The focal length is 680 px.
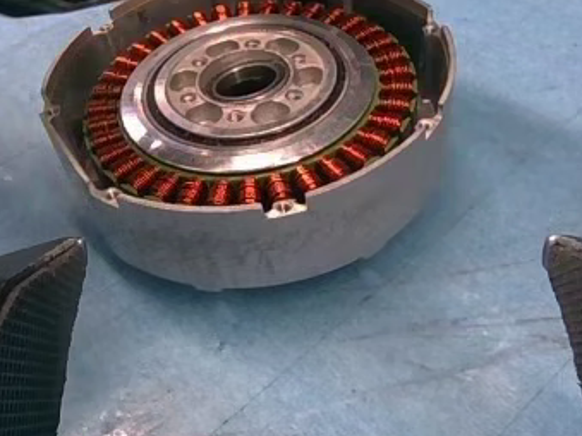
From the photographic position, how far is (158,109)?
0.153 metres

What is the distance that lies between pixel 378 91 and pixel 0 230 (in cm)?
10.3

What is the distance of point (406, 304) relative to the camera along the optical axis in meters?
0.150

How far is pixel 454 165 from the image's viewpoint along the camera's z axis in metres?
0.176

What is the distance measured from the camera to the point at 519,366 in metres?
0.139

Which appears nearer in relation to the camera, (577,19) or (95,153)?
(95,153)

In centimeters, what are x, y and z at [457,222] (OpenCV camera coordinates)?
(3.9, 0.1, 16.4)

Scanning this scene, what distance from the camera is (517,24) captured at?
21.3cm

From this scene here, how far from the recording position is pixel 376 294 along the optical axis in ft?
0.500

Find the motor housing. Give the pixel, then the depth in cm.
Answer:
(249,141), 14.4 cm

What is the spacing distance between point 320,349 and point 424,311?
2.4 centimetres

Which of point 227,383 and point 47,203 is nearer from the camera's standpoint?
point 227,383

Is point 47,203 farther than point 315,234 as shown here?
Yes

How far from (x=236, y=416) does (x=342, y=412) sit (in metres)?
0.021

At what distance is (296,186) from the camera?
138mm

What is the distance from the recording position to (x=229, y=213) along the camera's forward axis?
0.123 meters

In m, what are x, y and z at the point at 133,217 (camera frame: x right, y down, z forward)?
(-0.031, 0.000, 0.130)
